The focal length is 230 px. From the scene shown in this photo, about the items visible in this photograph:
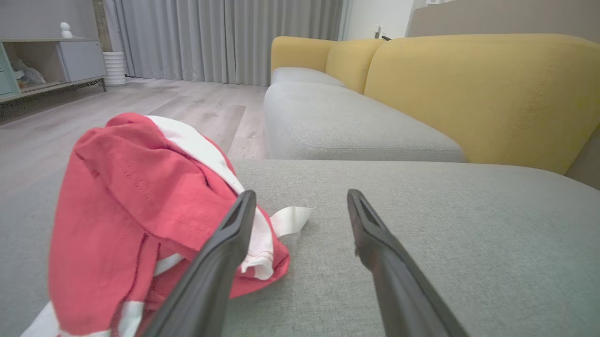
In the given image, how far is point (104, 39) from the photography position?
2352 millimetres

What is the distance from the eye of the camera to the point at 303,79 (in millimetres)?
1715

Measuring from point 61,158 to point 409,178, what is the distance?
1502 millimetres

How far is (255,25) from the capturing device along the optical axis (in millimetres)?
3033

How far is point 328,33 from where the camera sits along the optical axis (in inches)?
125.47

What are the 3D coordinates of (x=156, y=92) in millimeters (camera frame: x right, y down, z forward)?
(-1558, -944, 2437)

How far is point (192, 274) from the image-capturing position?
0.209 ft

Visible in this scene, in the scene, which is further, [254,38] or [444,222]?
[254,38]

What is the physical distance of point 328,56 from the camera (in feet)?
8.037

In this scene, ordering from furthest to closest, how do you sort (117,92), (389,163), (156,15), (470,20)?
(156,15) > (117,92) > (470,20) > (389,163)

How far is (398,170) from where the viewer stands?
0.393 meters

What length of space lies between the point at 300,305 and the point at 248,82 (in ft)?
11.908

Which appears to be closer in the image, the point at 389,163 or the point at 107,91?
the point at 389,163

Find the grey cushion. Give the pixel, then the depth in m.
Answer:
[446, 220], 0.267 m

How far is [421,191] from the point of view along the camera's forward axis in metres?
0.326

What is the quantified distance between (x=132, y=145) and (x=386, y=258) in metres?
0.161

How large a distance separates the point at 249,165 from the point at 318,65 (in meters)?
2.543

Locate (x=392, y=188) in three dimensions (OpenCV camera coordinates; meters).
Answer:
(0.132, 0.014, 0.327)

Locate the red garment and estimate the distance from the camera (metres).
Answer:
(135,196), 0.132 metres
